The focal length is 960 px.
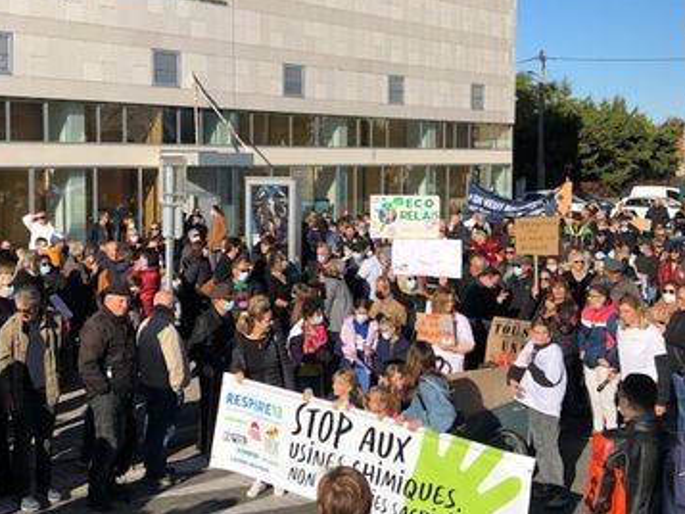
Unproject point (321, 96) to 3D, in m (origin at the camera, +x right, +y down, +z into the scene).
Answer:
(-0.70, -5.35, 31.75)

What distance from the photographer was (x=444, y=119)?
3739cm

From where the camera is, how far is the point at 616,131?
6189cm

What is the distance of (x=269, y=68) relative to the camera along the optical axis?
2975 centimetres

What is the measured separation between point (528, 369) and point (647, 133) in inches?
2264

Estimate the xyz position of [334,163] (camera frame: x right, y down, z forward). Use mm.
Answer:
(-263, -3177, 32570)

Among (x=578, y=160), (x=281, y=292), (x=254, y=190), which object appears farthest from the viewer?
(x=578, y=160)

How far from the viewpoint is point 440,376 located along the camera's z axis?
7856 millimetres

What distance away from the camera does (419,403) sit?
25.4ft

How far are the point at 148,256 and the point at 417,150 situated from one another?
74.1 ft

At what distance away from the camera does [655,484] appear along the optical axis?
5.51 m

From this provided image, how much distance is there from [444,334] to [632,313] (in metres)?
1.84

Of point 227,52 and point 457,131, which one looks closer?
point 227,52

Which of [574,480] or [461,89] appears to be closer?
[574,480]

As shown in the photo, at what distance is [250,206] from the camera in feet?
64.6

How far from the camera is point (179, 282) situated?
13915 millimetres

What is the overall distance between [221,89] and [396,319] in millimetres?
19481

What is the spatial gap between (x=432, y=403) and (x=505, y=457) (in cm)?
125

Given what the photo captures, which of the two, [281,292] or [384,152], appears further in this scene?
[384,152]

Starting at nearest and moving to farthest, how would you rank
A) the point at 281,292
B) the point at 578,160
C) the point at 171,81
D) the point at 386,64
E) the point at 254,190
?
the point at 281,292 → the point at 254,190 → the point at 171,81 → the point at 386,64 → the point at 578,160

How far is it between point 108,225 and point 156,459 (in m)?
14.9

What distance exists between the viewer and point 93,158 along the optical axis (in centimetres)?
2478

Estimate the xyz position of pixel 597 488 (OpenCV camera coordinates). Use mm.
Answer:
(1463, 1323, 5598)
